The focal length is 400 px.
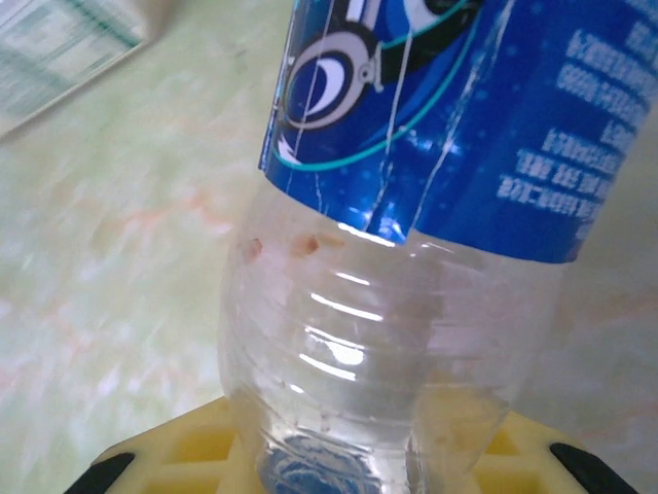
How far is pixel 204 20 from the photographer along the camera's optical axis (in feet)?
0.603

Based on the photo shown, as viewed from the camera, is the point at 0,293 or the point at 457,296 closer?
the point at 457,296

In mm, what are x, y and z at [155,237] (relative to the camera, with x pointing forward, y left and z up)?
(177, 78, 5)

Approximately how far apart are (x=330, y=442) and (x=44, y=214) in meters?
0.203

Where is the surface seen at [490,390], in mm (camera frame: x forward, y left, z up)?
(127, -51, -45)

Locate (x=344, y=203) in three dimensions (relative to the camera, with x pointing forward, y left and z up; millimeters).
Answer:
(153, -5, 17)

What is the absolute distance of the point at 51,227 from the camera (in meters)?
0.198

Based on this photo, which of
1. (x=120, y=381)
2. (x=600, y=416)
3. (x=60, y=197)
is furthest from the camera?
(x=60, y=197)

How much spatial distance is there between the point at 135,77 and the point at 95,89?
0.084 feet

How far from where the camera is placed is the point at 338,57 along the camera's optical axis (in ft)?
0.493

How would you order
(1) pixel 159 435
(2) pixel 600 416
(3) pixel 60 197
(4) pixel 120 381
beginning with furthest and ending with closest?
(3) pixel 60 197 → (4) pixel 120 381 → (2) pixel 600 416 → (1) pixel 159 435

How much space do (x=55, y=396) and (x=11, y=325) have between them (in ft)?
0.152

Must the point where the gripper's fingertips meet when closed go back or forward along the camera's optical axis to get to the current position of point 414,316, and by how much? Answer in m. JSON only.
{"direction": "forward", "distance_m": 0.047}

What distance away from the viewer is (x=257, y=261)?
0.159 metres

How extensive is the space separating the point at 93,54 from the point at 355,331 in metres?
0.166

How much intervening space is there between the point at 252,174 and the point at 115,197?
7.3 cm

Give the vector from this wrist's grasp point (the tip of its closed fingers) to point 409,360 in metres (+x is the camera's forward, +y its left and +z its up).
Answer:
(0.039, -0.024, -0.001)

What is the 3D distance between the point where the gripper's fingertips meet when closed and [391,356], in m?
0.043

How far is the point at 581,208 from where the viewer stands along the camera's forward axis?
0.416 feet

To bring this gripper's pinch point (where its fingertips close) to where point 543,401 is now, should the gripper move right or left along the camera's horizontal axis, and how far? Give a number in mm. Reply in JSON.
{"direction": "right", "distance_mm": 63}

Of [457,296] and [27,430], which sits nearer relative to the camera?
[457,296]

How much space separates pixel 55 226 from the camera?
7.79 inches

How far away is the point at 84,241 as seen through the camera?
0.624 feet

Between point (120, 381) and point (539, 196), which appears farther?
point (120, 381)

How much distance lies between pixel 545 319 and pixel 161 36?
0.205 meters

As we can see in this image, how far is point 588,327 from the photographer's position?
0.121 m

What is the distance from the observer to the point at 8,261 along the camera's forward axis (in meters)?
0.205
